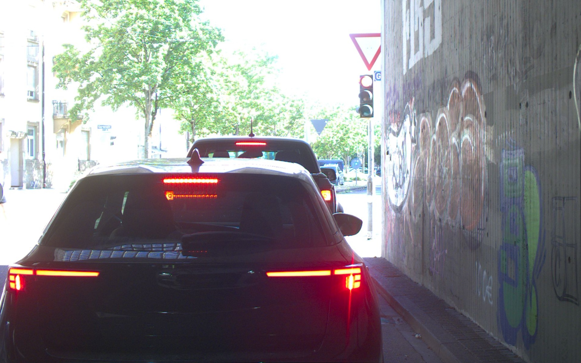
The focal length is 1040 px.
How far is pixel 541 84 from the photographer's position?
710 centimetres

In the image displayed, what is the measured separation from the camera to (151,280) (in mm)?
4247

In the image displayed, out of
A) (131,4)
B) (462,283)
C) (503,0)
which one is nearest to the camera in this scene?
(503,0)

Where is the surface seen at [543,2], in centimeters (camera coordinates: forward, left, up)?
(703, -173, 118)

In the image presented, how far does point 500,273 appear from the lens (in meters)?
8.36

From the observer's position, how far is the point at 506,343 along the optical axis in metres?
8.09

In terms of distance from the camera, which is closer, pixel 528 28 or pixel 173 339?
pixel 173 339

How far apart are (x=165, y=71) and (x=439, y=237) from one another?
43626 mm

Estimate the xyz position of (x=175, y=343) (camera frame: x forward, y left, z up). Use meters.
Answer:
(4.25, 0.46, -0.67)

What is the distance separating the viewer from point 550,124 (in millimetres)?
6943

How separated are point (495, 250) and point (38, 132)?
52.3m

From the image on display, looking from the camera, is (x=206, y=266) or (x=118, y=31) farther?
(x=118, y=31)

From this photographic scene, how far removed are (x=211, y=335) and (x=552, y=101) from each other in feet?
11.6

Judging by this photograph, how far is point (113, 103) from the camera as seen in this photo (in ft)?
199

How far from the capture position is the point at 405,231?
558 inches

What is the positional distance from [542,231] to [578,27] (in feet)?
5.09

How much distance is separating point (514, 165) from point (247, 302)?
4.13m

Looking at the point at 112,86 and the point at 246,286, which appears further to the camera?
the point at 112,86

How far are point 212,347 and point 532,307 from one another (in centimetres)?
374

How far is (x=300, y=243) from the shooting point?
14.9 feet

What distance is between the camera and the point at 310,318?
4366 mm

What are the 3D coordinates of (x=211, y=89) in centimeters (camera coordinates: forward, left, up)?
(6104, 456, 517)

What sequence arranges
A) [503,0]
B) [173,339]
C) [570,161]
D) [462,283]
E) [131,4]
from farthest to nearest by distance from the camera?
[131,4], [462,283], [503,0], [570,161], [173,339]
